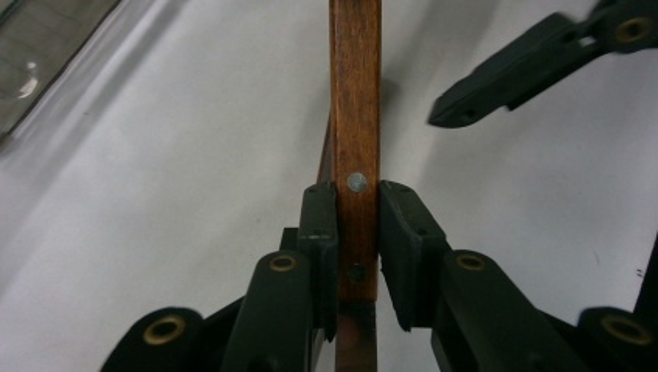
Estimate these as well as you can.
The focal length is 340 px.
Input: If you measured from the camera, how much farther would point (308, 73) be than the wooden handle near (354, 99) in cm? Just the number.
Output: 5.8
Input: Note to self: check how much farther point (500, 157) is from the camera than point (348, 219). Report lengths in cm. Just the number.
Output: 5.1
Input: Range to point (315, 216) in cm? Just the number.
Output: 7.8
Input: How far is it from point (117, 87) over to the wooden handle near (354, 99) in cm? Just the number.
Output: 11.4
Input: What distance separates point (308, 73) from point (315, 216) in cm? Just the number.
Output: 8.9
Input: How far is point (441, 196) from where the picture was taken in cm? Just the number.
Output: 13.6
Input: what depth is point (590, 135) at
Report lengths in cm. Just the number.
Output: 14.2
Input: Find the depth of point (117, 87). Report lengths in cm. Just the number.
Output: 14.4
